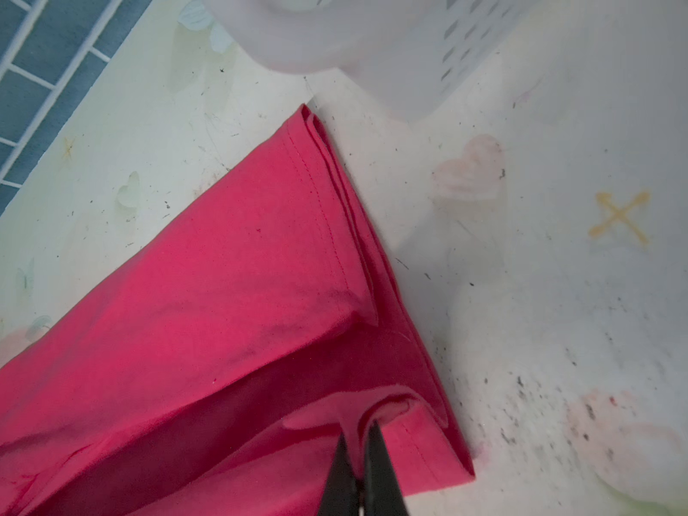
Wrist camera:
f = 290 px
Tell which is farther away: the bright pink t-shirt at (205, 290) or pixel (396, 237). bright pink t-shirt at (205, 290)
What depth does the camera see pixel (422, 307) at, in cm? 15
Can you measure the bright pink t-shirt at (205, 290) to pixel (103, 26), in cm? 33
What distance separates pixel (227, 396) from the camera, in cm? 19
What's the spatial distance between pixel (227, 396) and pixel (422, 307), in cm? 14
